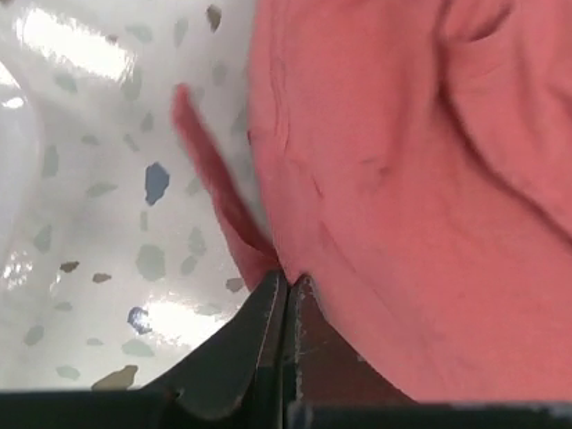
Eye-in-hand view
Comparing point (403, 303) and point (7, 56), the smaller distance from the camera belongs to point (7, 56).
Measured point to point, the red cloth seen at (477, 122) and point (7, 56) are twenty-five centimetres apart.
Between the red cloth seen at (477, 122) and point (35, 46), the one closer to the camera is point (35, 46).
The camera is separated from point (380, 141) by thirty-one centimetres.
